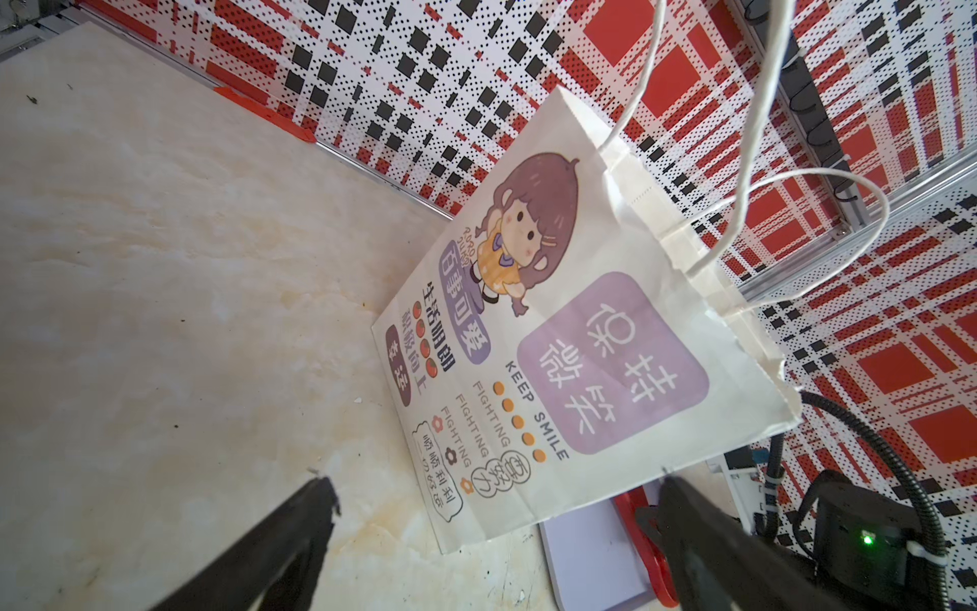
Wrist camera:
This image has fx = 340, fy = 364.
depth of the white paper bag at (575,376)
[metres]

0.199 metres

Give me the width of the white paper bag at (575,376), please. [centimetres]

20.4 centimetres

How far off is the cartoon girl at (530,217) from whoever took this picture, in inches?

8.1 inches

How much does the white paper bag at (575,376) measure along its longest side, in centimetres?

28.6 centimetres

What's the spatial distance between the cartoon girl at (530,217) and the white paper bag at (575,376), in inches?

3.6 inches

